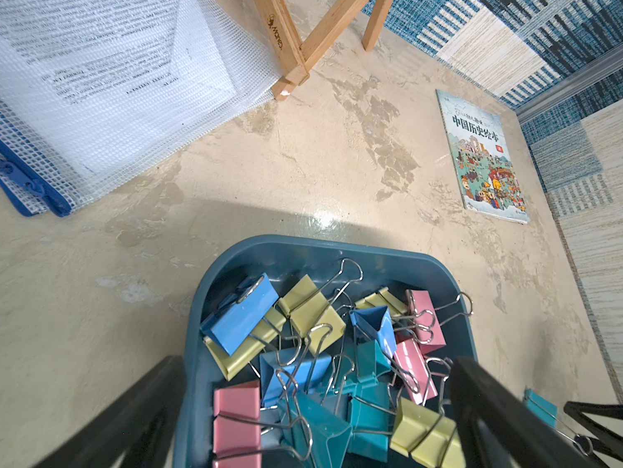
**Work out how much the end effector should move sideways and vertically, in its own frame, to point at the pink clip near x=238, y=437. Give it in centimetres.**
5.2 cm left / 11.0 cm down.

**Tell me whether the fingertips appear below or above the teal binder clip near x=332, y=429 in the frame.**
Above.

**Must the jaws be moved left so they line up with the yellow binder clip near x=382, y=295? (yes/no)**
No.

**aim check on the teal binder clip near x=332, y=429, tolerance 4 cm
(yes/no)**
No.

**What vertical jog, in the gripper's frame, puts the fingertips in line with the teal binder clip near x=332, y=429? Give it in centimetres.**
10.5 cm down.

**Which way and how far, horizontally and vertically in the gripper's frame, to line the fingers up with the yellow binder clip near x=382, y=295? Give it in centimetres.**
6.1 cm right / 10.9 cm down.

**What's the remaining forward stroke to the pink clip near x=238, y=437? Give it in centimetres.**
3.4 cm.

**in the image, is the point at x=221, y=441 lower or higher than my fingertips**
Lower.

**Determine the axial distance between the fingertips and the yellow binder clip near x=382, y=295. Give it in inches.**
6.0 in.

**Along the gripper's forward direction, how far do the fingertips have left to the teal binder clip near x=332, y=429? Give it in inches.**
1.4 in.

